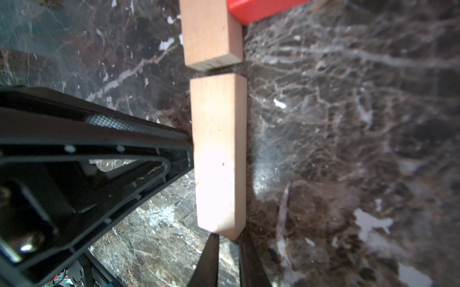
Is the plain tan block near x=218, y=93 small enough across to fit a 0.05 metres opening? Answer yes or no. Yes
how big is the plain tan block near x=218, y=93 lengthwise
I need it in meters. 0.074 metres
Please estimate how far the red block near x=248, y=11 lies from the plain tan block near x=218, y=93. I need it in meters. 0.032 metres
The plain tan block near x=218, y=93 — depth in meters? 0.072 metres
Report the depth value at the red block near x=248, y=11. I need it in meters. 0.064 metres
